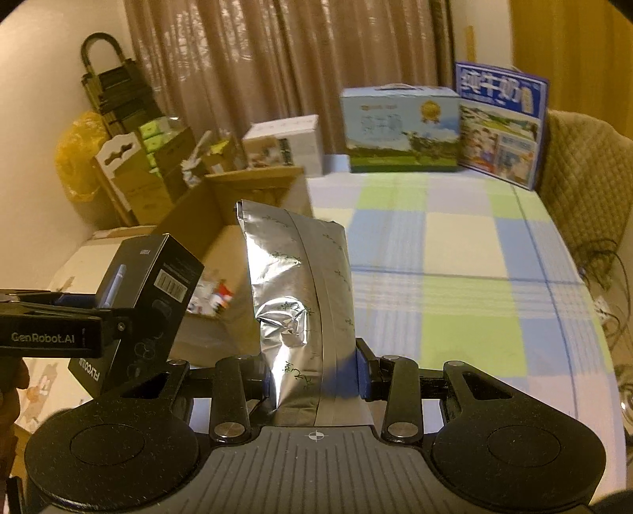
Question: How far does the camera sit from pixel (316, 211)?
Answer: 62.2 cm.

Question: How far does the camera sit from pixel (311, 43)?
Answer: 121.8 cm.

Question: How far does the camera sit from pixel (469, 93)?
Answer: 53.2 cm.

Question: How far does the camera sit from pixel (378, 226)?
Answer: 55.1 cm.

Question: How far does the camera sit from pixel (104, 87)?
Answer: 119.9 cm.

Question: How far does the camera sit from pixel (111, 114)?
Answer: 129.1 cm.

